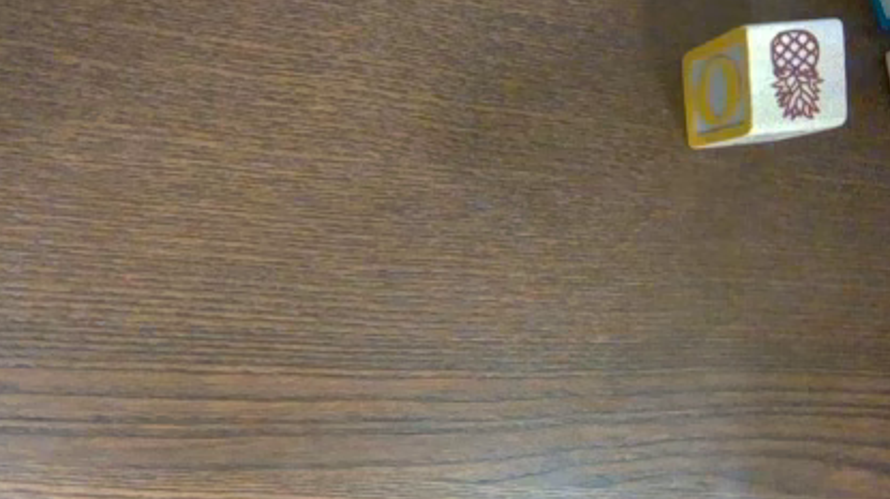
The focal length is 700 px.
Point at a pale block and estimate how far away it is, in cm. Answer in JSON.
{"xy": [764, 84], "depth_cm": 19.1}
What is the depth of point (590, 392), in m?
0.223
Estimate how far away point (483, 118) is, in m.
0.211
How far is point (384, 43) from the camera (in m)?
0.205
